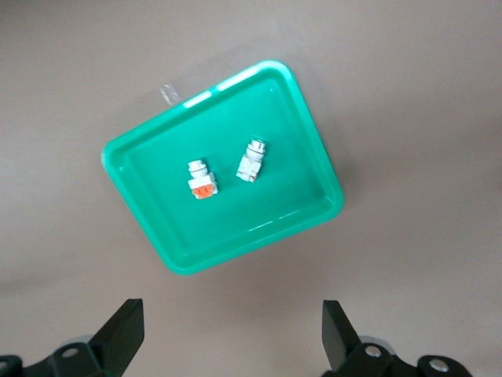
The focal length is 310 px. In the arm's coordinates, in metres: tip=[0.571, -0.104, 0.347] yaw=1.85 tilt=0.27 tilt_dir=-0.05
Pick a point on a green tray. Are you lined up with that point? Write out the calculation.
Green tray: at (295, 195)
Where the gripper would land: (265, 157)
Gap right in the image ≈ 0.051 m
Gap up in the image ≈ -0.066 m
Image right, in the arm's axes = (cos(yaw), sin(yaw)) = (cos(1.85), sin(1.85)) = (-0.276, 0.961)
Image up, in the arm's axes = (-sin(yaw), cos(yaw)) = (-0.961, -0.276)
Move = gap right * image right + gap up * image up = 0.051 * (-0.276, 0.961) + (-0.066) * (-0.961, -0.276) = (0.049, 0.067) m
Goal = tip + move = (0.571, -0.104) + (0.049, 0.067) = (0.620, -0.037) m
Length of the move = sqrt(0.049^2 + 0.067^2) = 0.083 m
Lined up (within 0.02 m)? 0.083 >= 0.02, so no
